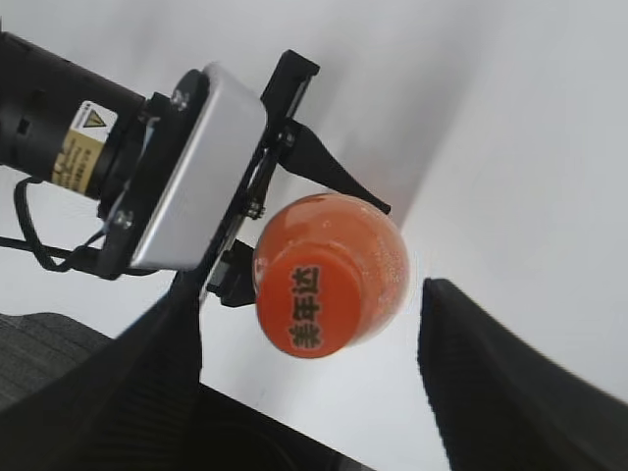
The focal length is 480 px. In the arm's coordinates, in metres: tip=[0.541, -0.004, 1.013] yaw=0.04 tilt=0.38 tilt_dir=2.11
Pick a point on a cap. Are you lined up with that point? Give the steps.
Cap: at (309, 301)
Spot straight below the gripper: (314, 312)
Offset right in the picture ~ -0.001 m
Offset up in the picture ~ 0.002 m
Picture right, in the arm's axes = (cos(yaw), sin(yaw)) = (cos(0.04), sin(0.04)) = (0.999, 0.040)
Picture up, in the arm's axes = (-sin(yaw), cos(yaw)) = (-0.040, 0.999)
Move = offset right * picture right + offset up * picture up = -0.001 * (0.999, 0.040) + 0.002 * (-0.040, 0.999) = (-0.001, 0.002) m
Goal = tip + move = (0.541, -0.004) + (-0.001, 0.002) = (0.540, -0.002) m
Distance to move = sqrt((-0.001)**2 + 0.002**2) = 0.002 m
Lined up (within 0.02 m)? 0.002 < 0.02, so yes
